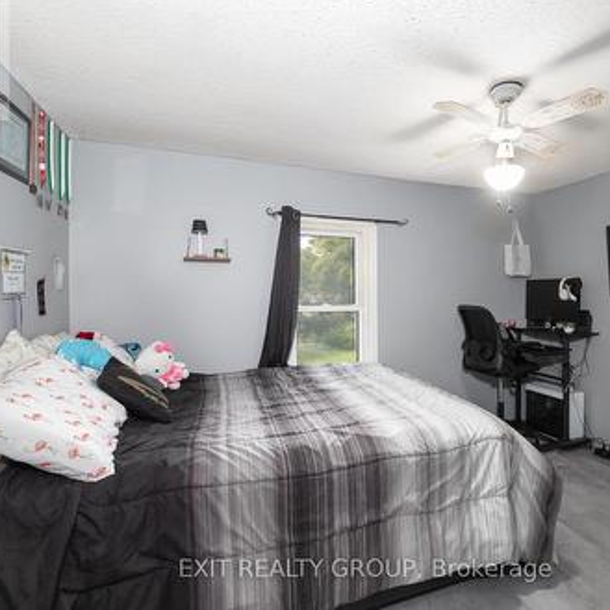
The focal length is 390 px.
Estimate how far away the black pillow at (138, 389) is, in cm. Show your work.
Edges: (99, 375), (172, 415)
Physical span ≈ 36.8 cm
Span in pixels = √((172 − 99)² + (415 − 375)²) = 83 px
Depth = focal length × physical span / span in pixels = 390 × 36.8 / 83 = 172.9 cm
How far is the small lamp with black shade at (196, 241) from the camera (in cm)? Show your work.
Edges: (200, 218), (195, 258)
Physical span ≈ 30.1 cm
Span in pixels = √((200 − 195)² + (258 − 218)²) = 40 px
Depth = focal length × physical span / span in pixels = 390 × 30.1 / 40 = 293.5 cm
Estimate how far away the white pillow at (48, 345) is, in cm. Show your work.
Edges: (30, 340), (68, 337)
Physical span ≈ 19.2 cm
Span in pixels = √((68 − 30)² + (340 − 337)²) = 38 px
Depth = focal length × physical span / span in pixels = 390 × 19.2 / 38 = 197.1 cm
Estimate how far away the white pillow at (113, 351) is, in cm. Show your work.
Edges: (95, 332), (133, 365)
Physical span ≈ 29.4 cm
Span in pixels = √((133 − 95)² + (365 − 332)²) = 50 px
Depth = focal length × physical span / span in pixels = 390 × 29.4 / 50 = 229.3 cm
